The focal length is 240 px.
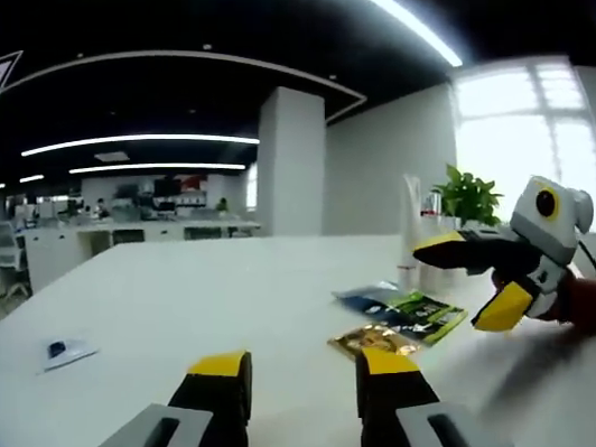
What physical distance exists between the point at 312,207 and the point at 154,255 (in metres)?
2.54

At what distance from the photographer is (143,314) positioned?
226mm

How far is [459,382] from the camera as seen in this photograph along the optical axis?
11.7cm

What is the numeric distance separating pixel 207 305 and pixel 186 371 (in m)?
0.14

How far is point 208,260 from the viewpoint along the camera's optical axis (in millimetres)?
558

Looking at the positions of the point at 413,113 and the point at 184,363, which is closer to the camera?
the point at 184,363

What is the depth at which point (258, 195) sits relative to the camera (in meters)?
3.24

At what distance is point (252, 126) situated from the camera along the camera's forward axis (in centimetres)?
422.7

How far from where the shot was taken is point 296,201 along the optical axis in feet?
9.66

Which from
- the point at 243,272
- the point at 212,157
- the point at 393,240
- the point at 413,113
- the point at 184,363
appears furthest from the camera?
the point at 212,157

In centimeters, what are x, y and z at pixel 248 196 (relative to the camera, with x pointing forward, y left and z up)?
(512.5, 108.9, 59.6)

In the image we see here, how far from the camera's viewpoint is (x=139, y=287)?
0.32m

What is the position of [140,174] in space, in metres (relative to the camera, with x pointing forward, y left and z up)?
(4.753, 3.781, 1.273)

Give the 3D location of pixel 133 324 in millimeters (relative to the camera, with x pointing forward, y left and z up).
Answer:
(198, 182, -106)

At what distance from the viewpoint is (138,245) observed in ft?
2.50

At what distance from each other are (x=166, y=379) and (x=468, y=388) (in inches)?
8.85

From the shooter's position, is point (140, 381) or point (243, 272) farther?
point (243, 272)

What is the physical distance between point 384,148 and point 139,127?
171.45 inches

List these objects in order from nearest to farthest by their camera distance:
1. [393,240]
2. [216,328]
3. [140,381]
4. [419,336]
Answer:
[140,381] < [419,336] < [216,328] < [393,240]

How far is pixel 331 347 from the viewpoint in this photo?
7.50 inches

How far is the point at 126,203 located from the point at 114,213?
1.137 ft

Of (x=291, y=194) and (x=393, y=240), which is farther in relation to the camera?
(x=291, y=194)

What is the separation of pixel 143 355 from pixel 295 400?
0.13 m
